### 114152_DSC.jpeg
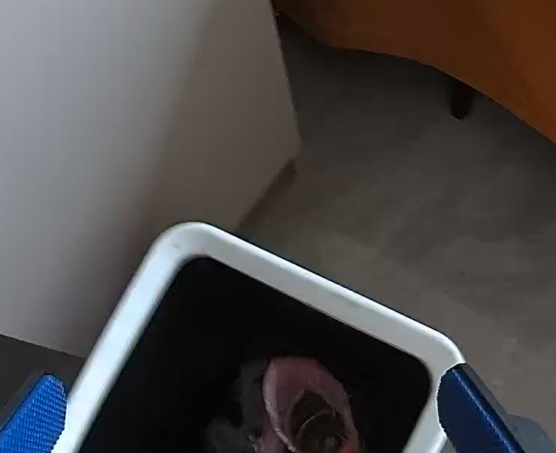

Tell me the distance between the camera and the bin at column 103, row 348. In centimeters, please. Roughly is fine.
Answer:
26
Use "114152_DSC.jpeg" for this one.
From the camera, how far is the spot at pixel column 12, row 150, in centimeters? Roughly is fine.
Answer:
22
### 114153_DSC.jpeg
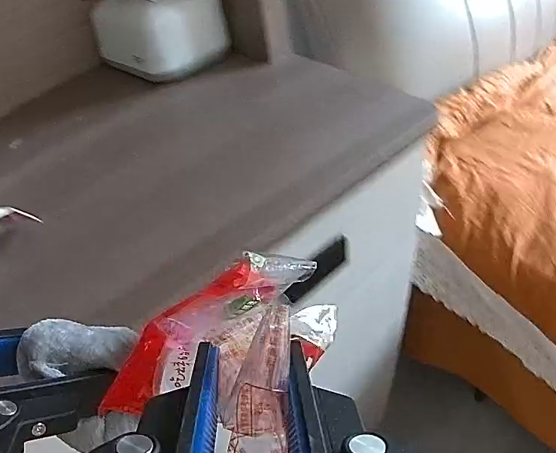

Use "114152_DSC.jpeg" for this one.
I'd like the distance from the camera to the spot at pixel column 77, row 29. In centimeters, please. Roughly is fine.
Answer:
22
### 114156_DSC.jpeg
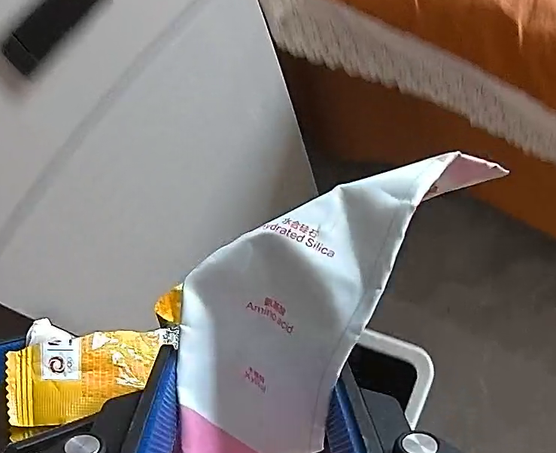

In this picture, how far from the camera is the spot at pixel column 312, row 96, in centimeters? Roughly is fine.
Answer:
69
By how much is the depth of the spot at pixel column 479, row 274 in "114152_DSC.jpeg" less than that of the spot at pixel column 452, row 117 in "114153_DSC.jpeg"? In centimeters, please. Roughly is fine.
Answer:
19
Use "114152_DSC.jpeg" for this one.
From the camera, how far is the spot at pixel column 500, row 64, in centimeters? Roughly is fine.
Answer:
40
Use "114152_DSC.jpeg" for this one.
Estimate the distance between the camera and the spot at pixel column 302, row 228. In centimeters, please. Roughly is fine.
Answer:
59
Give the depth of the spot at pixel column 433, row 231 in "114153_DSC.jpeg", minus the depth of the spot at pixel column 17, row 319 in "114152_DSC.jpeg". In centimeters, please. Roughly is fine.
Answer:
38
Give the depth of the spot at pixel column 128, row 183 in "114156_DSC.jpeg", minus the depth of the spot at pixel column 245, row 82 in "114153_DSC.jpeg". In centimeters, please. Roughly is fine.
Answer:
-12
